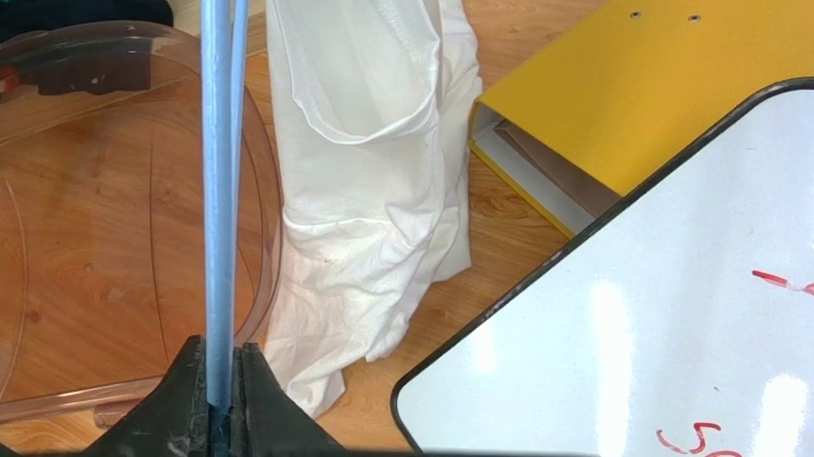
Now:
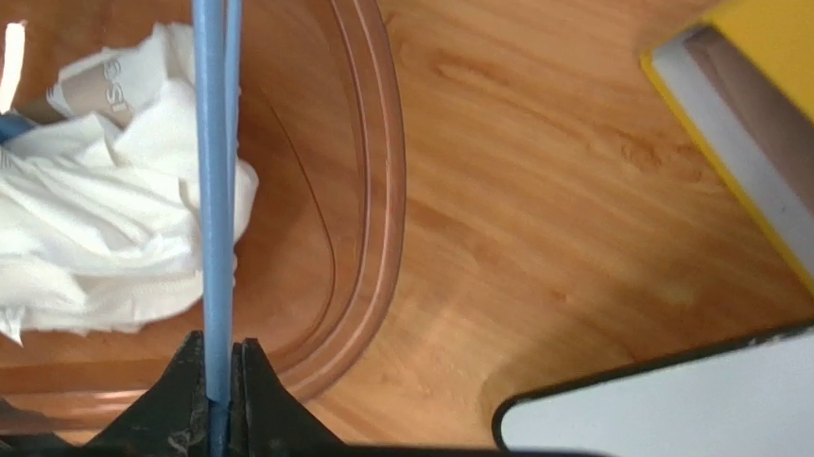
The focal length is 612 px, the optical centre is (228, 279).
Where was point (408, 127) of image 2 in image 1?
hidden
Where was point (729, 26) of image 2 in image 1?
[490, 102]
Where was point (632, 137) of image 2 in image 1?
[474, 194]
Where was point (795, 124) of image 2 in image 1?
[580, 171]
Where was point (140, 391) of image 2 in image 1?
[106, 387]
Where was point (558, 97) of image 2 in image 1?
hidden
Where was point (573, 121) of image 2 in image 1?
hidden
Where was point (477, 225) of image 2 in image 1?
hidden
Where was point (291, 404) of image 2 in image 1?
on the gripper
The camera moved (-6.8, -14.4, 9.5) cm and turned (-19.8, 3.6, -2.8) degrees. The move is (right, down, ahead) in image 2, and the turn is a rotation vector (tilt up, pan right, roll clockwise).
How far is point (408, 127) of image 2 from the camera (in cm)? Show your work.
Same point in image 1: hidden, so can't triangulate
Depth by eye ≈ 40.3 cm
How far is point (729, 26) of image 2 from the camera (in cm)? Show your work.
Same point in image 1: (490, 102)
Lens distortion: small
With the camera's turn undone = (490, 102) rotated by (19.8, -3.6, 2.8) degrees = (502, -139)
Disparity in x = 502 − 729 = -227 px
Pixels from centre = 502 − 228 = 274 px
Depth = (focal length × move right − pixels from centre × move ahead) ÷ disparity = (612 × (-6.8) − 274 × 9.5) ÷ (-227) = (-4161.6 − 2603) ÷ (-227) = -6764.6 ÷ (-227) = 29.8 cm
